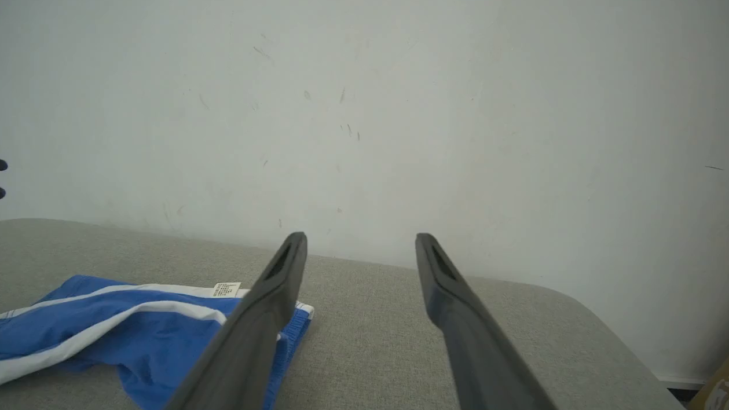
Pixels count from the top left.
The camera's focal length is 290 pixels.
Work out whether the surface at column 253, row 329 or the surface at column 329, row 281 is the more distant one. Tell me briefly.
The more distant is the surface at column 329, row 281.
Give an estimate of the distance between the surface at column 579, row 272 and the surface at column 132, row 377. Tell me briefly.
Estimated: 28.3 inches.
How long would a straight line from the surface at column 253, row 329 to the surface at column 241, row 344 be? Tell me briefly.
Somewhere around 0.2 inches.
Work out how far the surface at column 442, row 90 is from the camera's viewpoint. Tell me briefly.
18.7 inches, roughly.
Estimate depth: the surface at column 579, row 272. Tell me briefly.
I'd estimate 22.6 inches.
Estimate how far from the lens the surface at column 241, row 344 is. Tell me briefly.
Roughly 2.5 inches from the viewpoint.
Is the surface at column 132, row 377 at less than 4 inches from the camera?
No.
